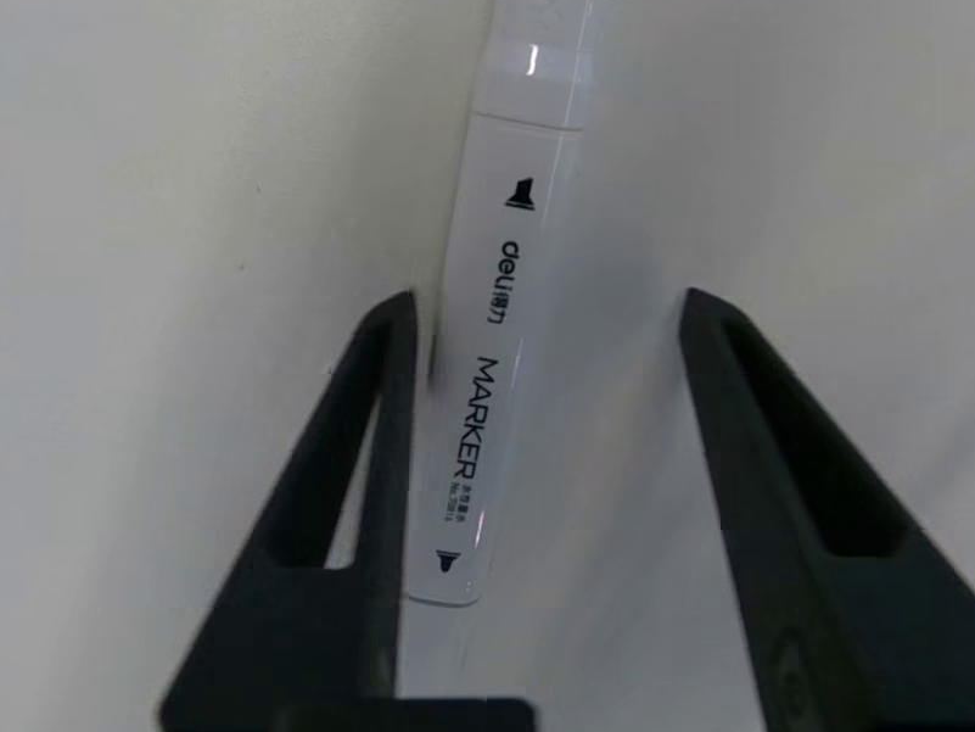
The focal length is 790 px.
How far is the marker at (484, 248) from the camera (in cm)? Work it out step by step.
Actual span ≈ 1.4 cm
Edges: (448, 242), (546, 260)
Apparent span = sqrt((546 - 448)^2 + (260 - 242)^2) = 100 px
Depth = focal length * actual span / apparent span = 790 * 1.4 / 100 = 11.1 cm
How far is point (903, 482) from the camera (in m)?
0.136
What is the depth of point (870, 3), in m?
0.107
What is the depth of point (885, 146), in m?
0.115
